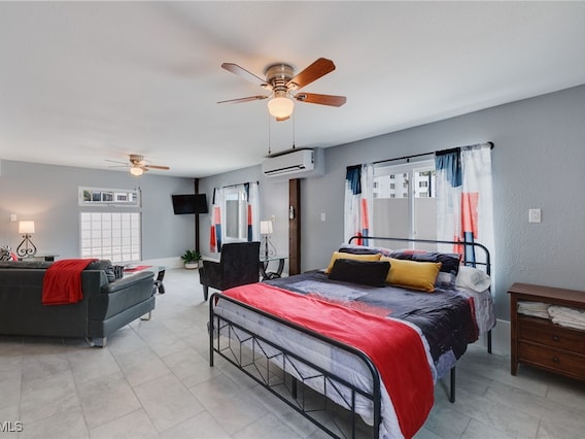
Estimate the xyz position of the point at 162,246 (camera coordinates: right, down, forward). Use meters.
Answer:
(-3.53, 0.74, 7.61)

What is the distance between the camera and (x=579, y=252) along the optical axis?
8.81 ft

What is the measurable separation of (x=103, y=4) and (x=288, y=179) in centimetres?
398

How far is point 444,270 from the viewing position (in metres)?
3.00

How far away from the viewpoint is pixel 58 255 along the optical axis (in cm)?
586

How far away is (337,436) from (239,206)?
229 inches

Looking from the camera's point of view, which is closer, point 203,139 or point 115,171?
point 203,139

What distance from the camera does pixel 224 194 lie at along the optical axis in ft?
23.8

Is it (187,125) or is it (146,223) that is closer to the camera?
(187,125)

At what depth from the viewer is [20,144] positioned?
14.2 ft

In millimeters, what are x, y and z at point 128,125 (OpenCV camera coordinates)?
(-2069, -1182, 3522)

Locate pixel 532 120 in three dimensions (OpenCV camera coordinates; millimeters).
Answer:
(2357, -977, 2928)

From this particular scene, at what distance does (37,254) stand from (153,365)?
506 cm

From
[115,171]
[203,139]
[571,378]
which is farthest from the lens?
[115,171]

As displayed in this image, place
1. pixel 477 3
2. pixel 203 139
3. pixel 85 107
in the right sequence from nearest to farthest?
pixel 477 3, pixel 85 107, pixel 203 139

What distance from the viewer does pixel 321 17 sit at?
66.7 inches

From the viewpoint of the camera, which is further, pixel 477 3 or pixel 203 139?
pixel 203 139

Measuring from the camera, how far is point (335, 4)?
5.24 feet

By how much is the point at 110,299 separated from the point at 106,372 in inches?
28.2

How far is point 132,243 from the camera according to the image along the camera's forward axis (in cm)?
719

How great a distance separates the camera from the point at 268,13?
1.65 m

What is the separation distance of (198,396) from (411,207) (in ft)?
10.6

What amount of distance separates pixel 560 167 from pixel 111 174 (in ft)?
26.0
